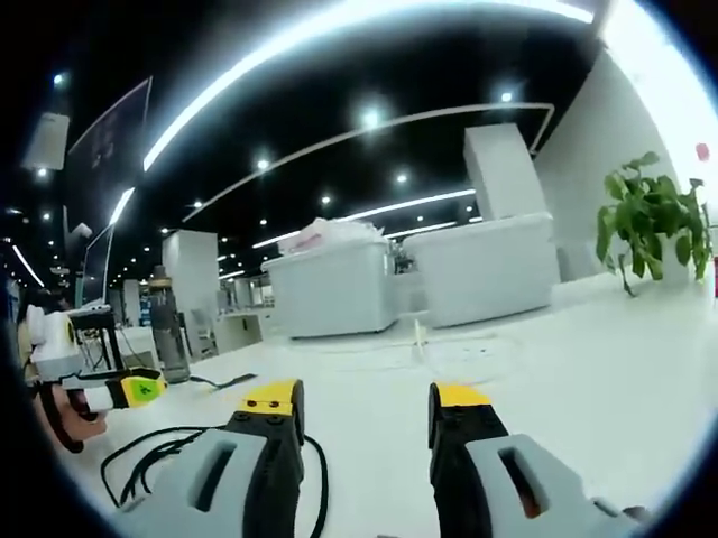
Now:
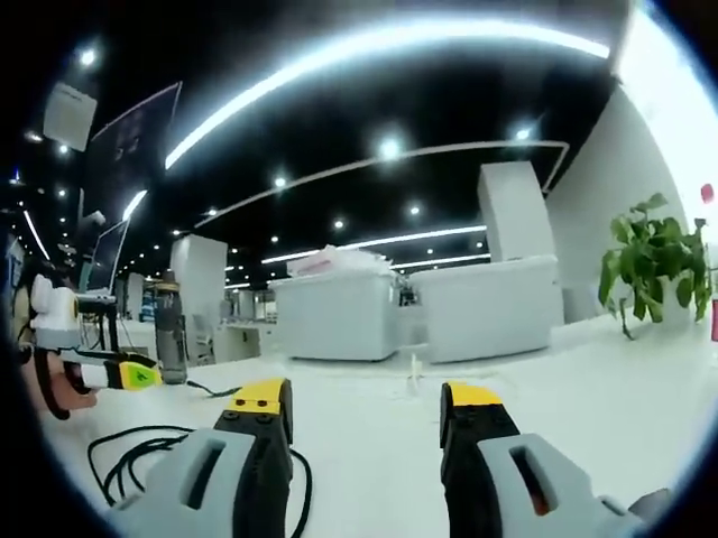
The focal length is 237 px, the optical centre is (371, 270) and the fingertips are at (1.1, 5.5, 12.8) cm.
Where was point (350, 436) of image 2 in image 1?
[361, 413]
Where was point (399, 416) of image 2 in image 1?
[408, 385]
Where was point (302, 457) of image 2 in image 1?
[315, 443]
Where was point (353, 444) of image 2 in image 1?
[365, 421]
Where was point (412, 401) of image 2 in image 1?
[418, 369]
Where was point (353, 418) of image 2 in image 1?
[362, 393]
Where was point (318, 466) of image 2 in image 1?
[332, 451]
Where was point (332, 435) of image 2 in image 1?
[342, 414]
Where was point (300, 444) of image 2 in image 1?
[311, 428]
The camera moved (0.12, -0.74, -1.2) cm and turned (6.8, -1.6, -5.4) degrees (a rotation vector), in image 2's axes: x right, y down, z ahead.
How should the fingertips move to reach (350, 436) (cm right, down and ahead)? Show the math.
Match in image 1: (361, 413)
Lens distortion: too large to triangulate
Estimated depth ~ 23.4 cm
Right of the camera ~ -2.5 cm
Down from the camera ~ 20.1 cm
Offset = (right, down, depth) - fingertips = (-2.5, 20.1, 23.4) - (1.1, 5.5, 12.8) = (-3.6, 14.6, 10.6) cm
If I closed now, would that point be between the fingertips? no
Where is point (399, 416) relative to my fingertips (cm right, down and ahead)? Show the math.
Match in image 1: (408, 385)
Lens distortion: too large to triangulate
Estimated depth ~ 28.8 cm
Right of the camera ~ 4.0 cm
Down from the camera ~ 20.7 cm
Offset = (right, down, depth) - fingertips = (4.0, 20.7, 28.8) - (1.1, 5.5, 12.8) = (2.9, 15.2, 16.0) cm
If I closed now, would that point be between the fingertips? no
